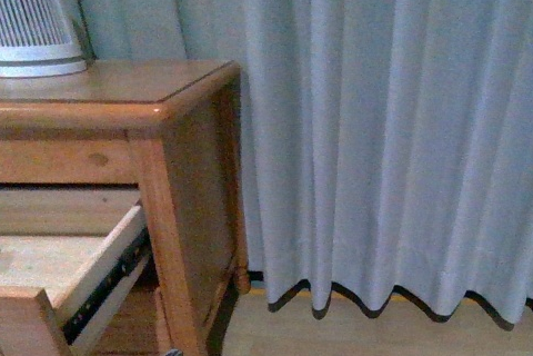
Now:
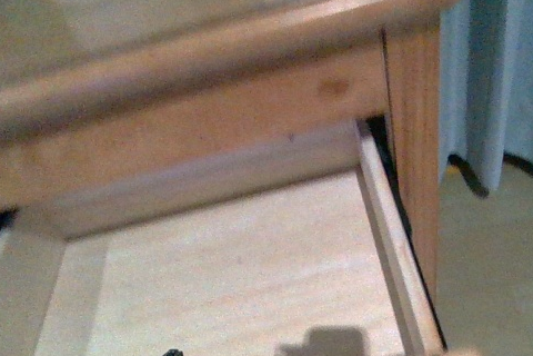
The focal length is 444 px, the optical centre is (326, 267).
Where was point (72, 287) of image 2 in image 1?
hidden
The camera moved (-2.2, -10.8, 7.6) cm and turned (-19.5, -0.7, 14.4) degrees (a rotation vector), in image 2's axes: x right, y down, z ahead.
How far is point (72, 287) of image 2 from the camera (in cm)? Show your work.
In image 1: hidden, so can't triangulate
Depth ≈ 44.2 cm
